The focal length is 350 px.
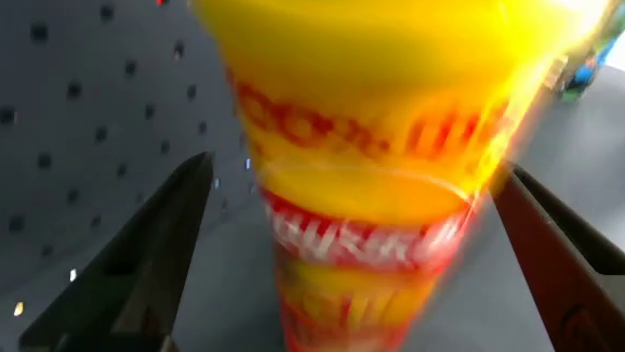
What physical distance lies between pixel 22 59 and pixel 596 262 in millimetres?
217

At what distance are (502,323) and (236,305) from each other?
167 mm

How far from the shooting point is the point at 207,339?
210mm

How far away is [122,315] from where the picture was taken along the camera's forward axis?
0.222 feet

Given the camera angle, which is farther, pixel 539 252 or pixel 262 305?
pixel 262 305

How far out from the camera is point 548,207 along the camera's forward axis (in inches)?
3.68

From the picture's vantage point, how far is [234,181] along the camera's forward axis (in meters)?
0.268

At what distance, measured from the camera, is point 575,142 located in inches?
13.03

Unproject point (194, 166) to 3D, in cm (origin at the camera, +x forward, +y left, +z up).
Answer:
(11.1, 3.7, 0.3)

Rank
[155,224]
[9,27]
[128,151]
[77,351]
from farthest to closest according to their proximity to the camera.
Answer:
[128,151]
[9,27]
[155,224]
[77,351]

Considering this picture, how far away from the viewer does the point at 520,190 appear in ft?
0.329

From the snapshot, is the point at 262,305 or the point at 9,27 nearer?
the point at 9,27

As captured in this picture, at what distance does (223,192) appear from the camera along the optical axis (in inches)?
10.46

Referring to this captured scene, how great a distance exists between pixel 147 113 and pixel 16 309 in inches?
5.19

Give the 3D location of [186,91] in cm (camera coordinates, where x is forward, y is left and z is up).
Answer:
(21.2, 7.5, 5.0)

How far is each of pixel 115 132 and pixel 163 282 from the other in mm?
140

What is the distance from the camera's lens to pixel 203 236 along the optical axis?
0.263 m

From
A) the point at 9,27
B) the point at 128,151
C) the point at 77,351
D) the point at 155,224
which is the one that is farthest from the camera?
the point at 128,151

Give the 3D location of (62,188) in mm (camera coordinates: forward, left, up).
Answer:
(189, 132, -7)

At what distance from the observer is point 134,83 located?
0.190 m

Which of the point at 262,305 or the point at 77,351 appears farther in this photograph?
the point at 262,305

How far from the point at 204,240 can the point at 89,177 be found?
0.299 ft

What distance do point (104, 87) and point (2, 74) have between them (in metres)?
0.038
